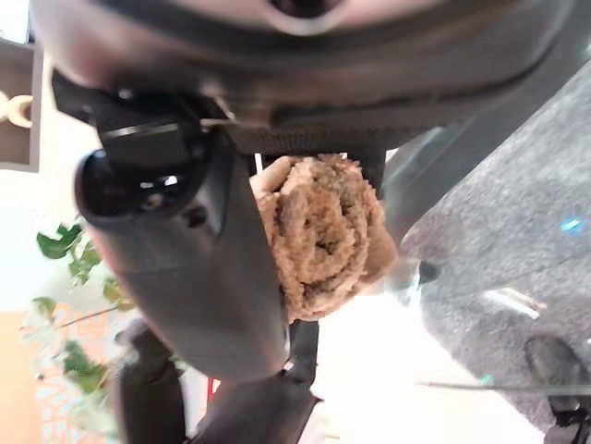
distance camera the surface at (482, 289)

54.3 centimetres

If you measured straight from the surface at (303, 381) to the surface at (247, 153) with a ruler, what would you get?

16.1 centimetres

does the surface at (247, 153) sit closer to the lens than the surface at (529, 363) does

yep

Let me know the depth of the surface at (303, 381).

18.1 centimetres

How far from the camera would you say the surface at (574, 264) is?

44.0 centimetres

How far into the scene is the surface at (247, 302), counting from the camera?

7.0 centimetres

